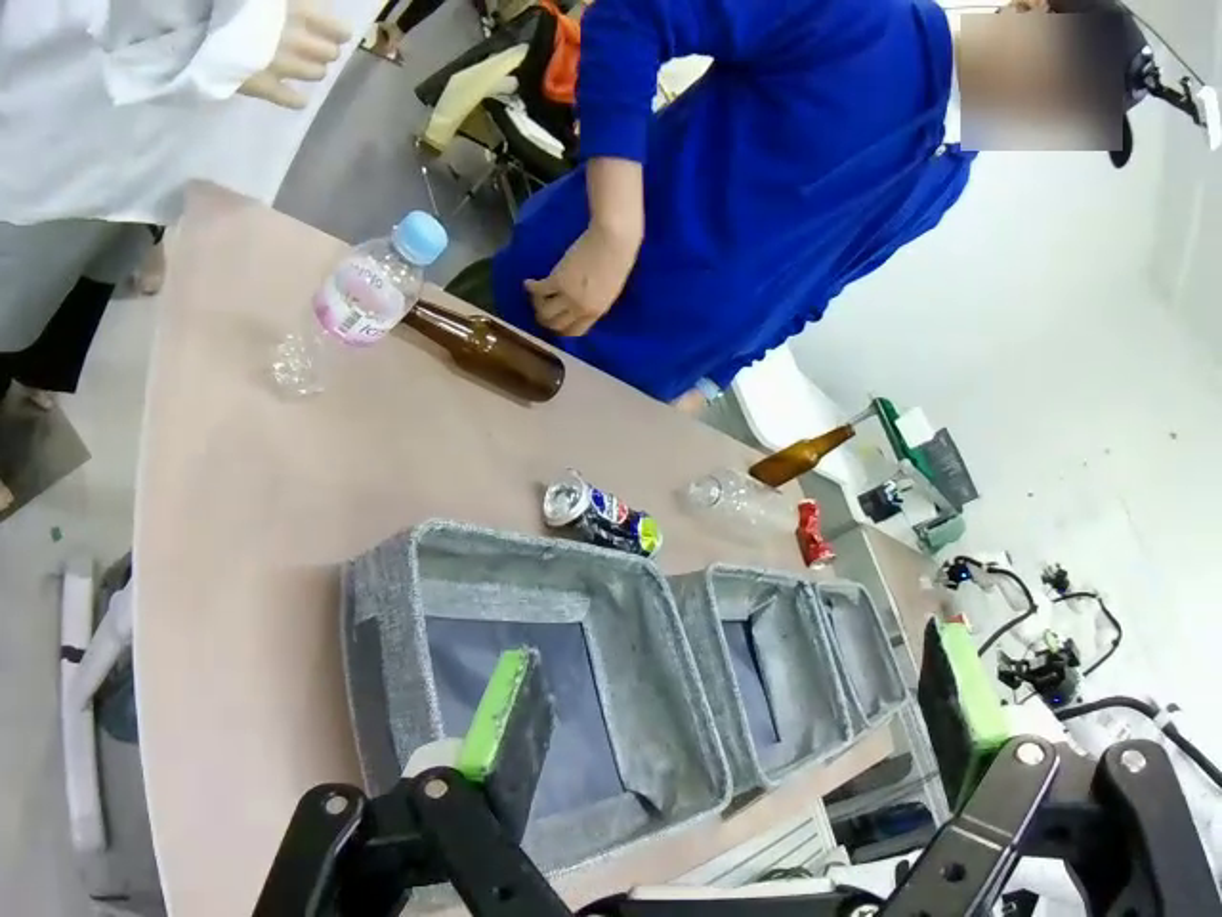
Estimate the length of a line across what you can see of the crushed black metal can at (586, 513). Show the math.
Real span ≈ 12.6 cm
Opposite edges: (546, 489), (653, 553)
Span in the image = √((653 − 546)² + (553 − 489)²) = 125 px
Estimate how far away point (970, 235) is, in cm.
285.3
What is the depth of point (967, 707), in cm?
10.0
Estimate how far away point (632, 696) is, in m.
0.581
